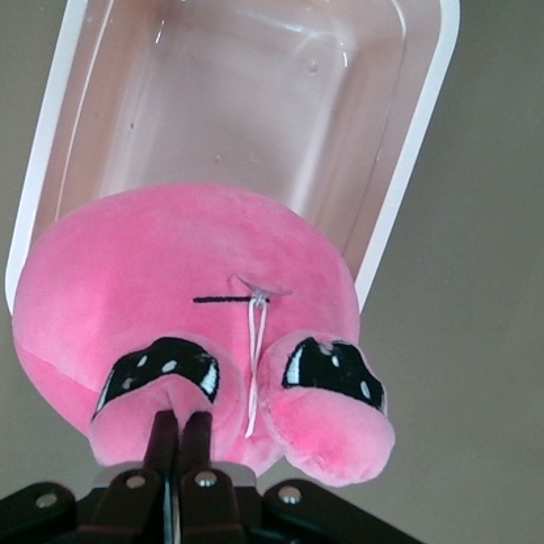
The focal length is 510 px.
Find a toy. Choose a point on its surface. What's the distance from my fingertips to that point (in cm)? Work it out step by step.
Where the fingertips would meet: at (183, 439), depth: about 16.4 cm
Toy: at (189, 298), depth: about 20.1 cm
Ahead = object depth - fingertip depth = 20.1 - 16.4 = 3.7 cm
Right of the fingertips: about 0.0 cm
Down from the fingertips: about -4.3 cm
Distance = sqrt(ahead^2 + right^2 + down^2) = sqrt(3.7^2 + 0.0^2 + (-4.3)^2) = 5.7 cm
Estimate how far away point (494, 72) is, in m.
0.45
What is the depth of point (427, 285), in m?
0.49
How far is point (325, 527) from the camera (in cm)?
9.8
